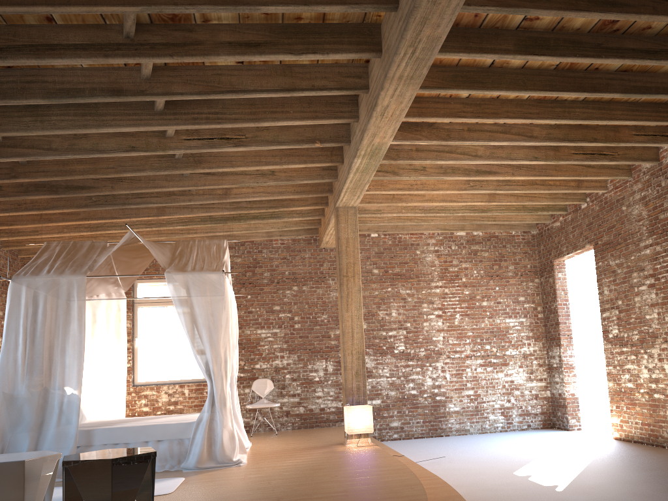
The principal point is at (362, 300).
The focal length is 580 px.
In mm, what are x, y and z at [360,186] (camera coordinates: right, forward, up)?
(-33, 6893, 1366)

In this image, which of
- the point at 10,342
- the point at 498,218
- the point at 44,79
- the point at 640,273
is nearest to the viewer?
the point at 44,79

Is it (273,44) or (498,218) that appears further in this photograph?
(498,218)

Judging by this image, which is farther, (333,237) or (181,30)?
(333,237)

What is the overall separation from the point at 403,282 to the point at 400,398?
209 cm

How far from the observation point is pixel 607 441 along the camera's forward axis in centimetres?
850

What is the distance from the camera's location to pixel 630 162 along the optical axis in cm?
742

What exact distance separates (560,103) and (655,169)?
239 centimetres

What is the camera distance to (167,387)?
954 centimetres

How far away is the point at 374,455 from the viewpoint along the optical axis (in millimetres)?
6282

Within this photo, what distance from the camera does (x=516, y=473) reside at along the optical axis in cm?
639

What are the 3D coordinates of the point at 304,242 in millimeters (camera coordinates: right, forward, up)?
(-1030, 10226, 1018)

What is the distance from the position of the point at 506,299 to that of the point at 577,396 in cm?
212

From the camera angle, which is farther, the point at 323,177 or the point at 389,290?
the point at 389,290

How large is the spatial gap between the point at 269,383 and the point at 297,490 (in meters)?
5.14

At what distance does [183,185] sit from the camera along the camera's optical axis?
23.1 feet

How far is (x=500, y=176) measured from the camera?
772 cm

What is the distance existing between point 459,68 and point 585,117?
5.52ft

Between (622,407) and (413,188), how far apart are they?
4430 millimetres

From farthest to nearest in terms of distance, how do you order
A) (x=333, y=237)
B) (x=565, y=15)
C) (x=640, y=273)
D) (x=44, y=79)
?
(x=333, y=237), (x=640, y=273), (x=44, y=79), (x=565, y=15)

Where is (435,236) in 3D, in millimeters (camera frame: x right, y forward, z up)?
(1340, 10632, 1179)

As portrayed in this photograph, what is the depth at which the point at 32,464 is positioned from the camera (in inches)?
144

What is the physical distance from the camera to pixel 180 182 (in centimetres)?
703
